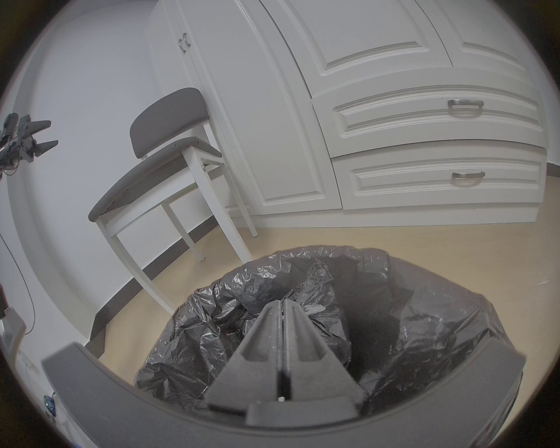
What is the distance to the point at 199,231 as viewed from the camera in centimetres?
106.7

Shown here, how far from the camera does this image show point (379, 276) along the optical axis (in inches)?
3.72

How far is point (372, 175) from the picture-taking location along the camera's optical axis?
1.277ft

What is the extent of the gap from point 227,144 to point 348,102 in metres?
0.507

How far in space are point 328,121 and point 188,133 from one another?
0.648 m

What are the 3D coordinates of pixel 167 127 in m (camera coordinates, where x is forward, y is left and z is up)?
(0.482, 0.479, 0.415)

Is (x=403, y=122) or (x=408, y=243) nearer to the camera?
(x=403, y=122)

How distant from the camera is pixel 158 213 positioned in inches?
33.13

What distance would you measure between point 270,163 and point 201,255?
0.592 meters

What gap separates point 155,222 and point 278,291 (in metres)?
1.077

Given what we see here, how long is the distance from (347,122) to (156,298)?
76.4cm

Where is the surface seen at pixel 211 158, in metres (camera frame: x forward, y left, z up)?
(0.405, 0.204, 0.197)

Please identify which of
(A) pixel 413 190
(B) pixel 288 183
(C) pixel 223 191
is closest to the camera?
(A) pixel 413 190

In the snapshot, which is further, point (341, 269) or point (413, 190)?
point (413, 190)

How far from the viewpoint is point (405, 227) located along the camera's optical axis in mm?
412

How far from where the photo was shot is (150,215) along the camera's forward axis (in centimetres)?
80.0

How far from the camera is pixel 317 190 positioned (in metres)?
0.519

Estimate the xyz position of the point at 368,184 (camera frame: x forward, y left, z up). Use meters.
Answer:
(0.409, -0.268, 0.120)

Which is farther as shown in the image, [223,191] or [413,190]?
[223,191]

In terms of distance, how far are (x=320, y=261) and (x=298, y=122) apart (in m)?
0.448

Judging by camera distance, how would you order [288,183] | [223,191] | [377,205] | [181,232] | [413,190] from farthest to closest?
[223,191], [181,232], [288,183], [377,205], [413,190]

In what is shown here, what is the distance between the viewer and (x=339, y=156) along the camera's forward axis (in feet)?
1.340

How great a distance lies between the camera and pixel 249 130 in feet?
1.661
